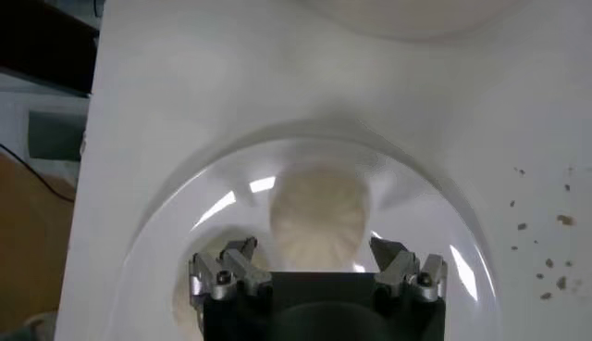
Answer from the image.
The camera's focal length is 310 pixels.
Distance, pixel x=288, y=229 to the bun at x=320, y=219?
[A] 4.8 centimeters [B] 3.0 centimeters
B
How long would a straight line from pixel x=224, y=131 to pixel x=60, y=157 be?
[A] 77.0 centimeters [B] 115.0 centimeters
A
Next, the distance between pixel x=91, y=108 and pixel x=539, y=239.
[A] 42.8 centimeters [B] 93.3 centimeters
A
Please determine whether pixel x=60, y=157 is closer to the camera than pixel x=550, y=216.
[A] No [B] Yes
A
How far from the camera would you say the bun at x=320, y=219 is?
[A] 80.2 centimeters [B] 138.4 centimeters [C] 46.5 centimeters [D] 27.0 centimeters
D
